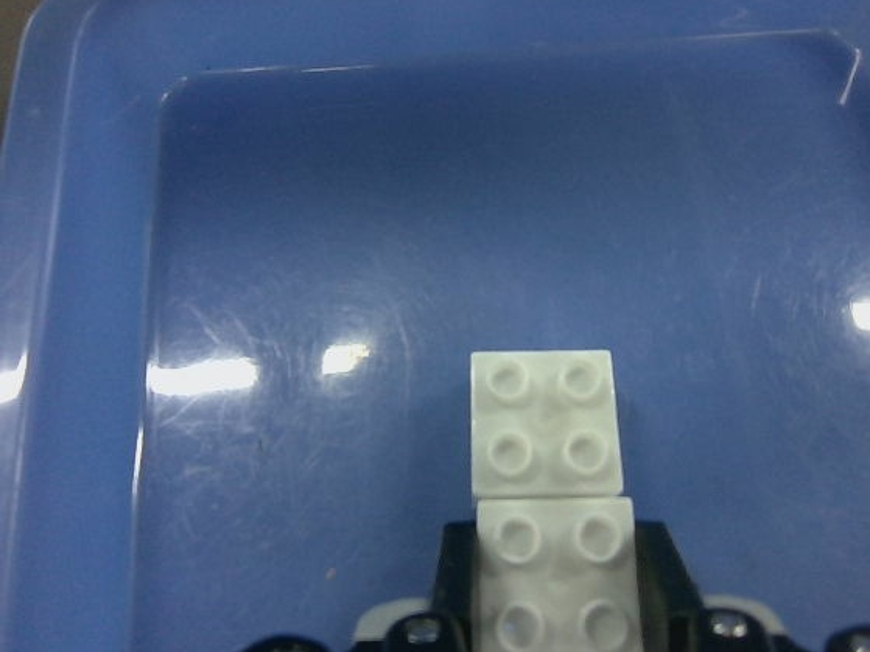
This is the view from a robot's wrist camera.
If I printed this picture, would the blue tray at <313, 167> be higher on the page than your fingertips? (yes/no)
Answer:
yes
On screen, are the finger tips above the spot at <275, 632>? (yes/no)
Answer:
yes
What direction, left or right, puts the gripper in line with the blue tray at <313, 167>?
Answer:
left
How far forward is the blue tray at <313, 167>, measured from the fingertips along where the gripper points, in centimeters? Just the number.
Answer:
5.5
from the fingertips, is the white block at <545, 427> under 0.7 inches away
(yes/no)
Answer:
no
